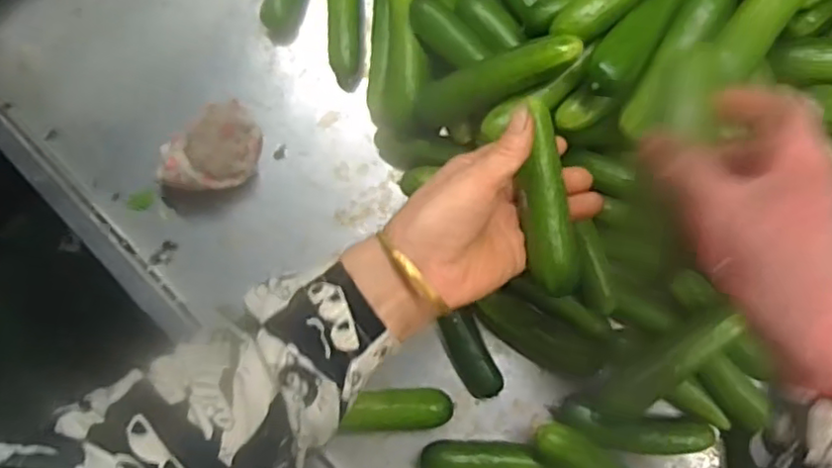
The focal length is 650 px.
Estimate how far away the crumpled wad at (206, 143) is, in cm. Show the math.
Edge pixels: (161, 148), (262, 148)
Physical size ≈ 8.6 cm
Apparent size = 262 - 161 = 101 px
Distance from the camera = focal length · physical size / apparent size = 650 · 8.6 / 101 = 55.3 cm
